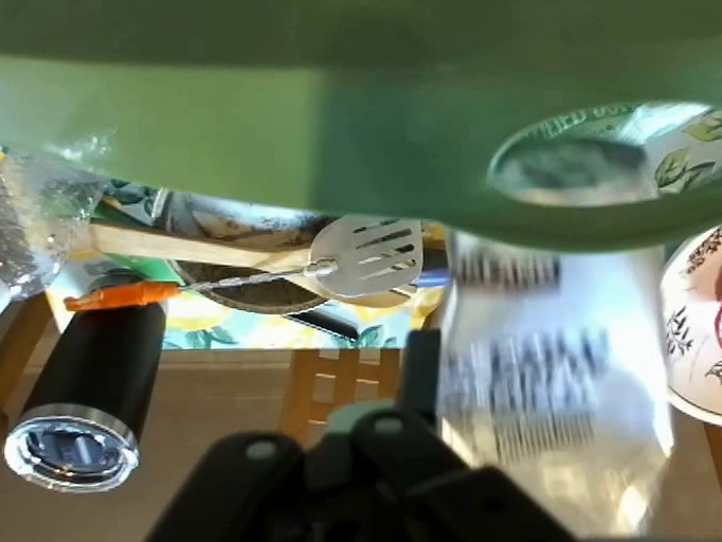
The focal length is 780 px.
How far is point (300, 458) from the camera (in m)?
0.112
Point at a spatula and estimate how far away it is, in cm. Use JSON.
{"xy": [365, 256], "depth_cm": 60.5}
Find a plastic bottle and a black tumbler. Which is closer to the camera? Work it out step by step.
Plastic bottle: at (32, 215), depth ≈ 50.4 cm
Black tumbler: at (102, 375), depth ≈ 60.6 cm
Depths: 50.4 < 60.6
Closer: plastic bottle
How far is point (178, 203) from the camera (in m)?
0.609
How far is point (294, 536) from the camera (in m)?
0.111
